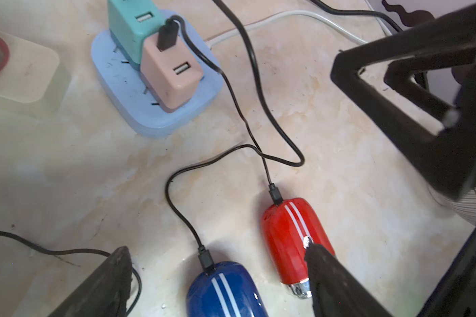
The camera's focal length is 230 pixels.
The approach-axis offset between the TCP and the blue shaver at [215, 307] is 2.7 cm.
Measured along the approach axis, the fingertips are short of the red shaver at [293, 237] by 7.1 cm.
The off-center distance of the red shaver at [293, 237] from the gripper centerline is 6.5 cm right.
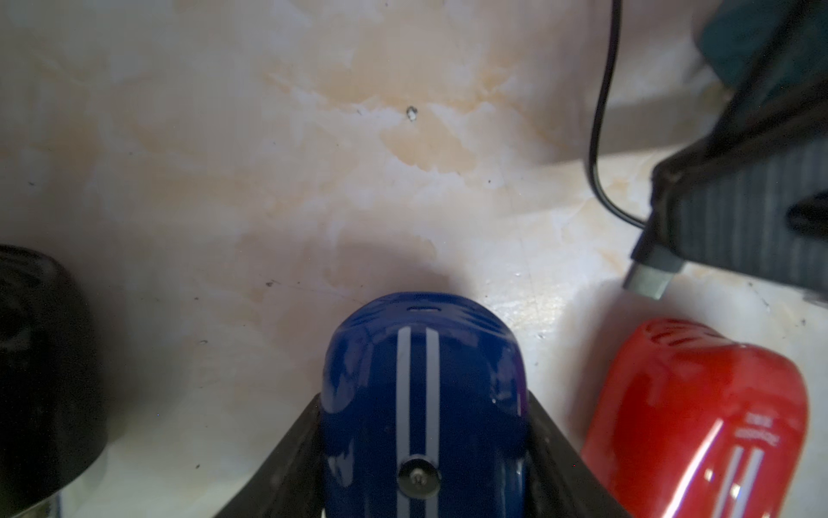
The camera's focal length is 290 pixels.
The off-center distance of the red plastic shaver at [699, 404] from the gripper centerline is 7.9 cm right.
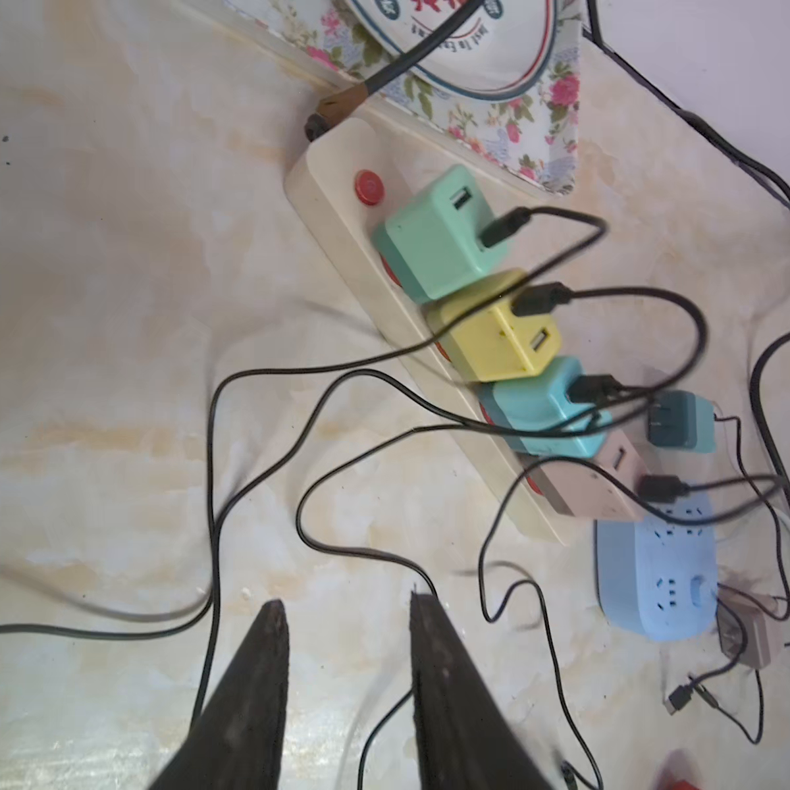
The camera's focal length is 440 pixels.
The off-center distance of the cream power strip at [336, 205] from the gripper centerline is 0.3 cm left.
